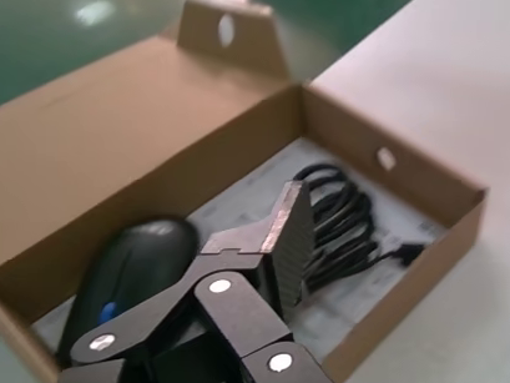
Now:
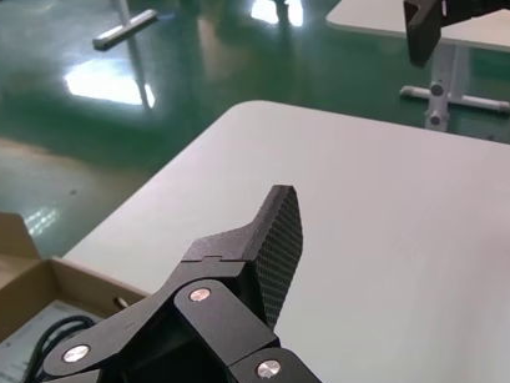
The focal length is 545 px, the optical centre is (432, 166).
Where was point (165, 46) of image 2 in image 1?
out of view
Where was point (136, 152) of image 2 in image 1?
[331, 10]
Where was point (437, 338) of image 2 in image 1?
out of view
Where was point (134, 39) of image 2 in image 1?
out of view
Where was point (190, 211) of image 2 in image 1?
[449, 57]
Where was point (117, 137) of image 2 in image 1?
out of view
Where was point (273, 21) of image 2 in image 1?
out of view
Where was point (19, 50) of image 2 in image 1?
out of view
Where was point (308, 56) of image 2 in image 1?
out of view
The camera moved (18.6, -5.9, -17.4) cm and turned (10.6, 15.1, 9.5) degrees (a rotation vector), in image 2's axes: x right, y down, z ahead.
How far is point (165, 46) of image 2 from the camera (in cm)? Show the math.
In image 1: out of view, so can't triangulate
Depth by eye ~ 301.9 cm
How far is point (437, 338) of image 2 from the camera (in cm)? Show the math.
In image 1: out of view, so can't triangulate
Depth by eye ~ 58.1 cm
